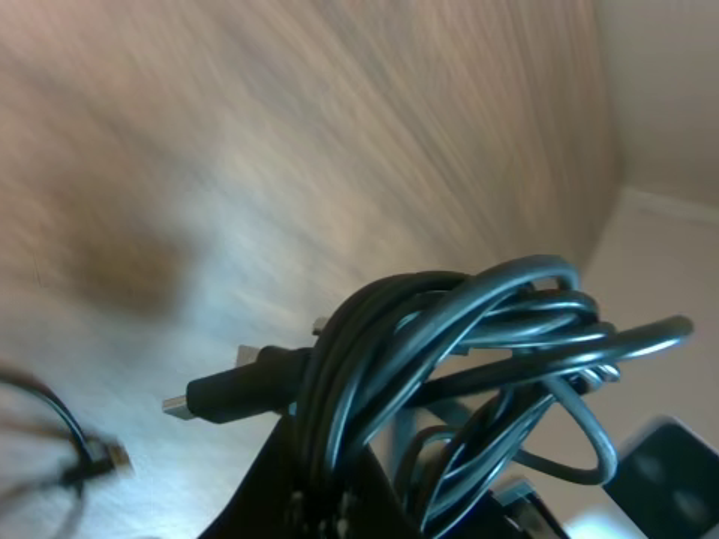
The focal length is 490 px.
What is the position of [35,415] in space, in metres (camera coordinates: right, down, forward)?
(-0.138, 0.062, 0.195)

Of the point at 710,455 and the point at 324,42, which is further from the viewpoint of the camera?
the point at 324,42

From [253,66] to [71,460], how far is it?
202 mm

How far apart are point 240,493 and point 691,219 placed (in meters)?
0.872

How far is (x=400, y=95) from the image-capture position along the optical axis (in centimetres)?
30.6

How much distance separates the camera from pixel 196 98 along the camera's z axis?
8.01 inches

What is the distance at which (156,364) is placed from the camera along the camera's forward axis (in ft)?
0.767

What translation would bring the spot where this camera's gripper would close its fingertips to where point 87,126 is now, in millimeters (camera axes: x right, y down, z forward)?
(-94, -88, 79)

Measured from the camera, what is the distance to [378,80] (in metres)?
0.286

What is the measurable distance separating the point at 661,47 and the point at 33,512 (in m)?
0.632

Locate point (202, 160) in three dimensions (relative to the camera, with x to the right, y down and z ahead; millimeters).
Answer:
(-71, -49, 216)

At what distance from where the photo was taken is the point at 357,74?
0.272 meters

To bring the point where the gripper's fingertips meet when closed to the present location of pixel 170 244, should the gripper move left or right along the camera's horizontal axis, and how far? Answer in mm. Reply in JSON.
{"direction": "left", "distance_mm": 79}

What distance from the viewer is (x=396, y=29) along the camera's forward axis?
283mm

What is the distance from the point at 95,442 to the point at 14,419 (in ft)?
0.138

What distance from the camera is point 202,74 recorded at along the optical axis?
202 millimetres

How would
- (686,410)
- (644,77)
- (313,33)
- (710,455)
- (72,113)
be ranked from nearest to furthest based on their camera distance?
1. (72,113)
2. (710,455)
3. (313,33)
4. (644,77)
5. (686,410)

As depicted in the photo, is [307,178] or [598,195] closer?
[307,178]

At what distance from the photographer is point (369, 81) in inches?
11.06

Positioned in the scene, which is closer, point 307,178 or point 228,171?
point 228,171

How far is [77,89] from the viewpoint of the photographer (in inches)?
6.57

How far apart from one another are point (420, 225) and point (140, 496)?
10.17 inches

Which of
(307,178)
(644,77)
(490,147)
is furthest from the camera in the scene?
(644,77)

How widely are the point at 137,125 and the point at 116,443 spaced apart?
6.07 inches

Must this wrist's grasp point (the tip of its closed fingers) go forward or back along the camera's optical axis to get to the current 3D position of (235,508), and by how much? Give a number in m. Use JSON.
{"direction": "back", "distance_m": 0.036}

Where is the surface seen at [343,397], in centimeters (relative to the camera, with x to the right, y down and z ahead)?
(-0.3, 2.2, 8.4)

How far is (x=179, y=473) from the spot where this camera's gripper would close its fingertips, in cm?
21.7
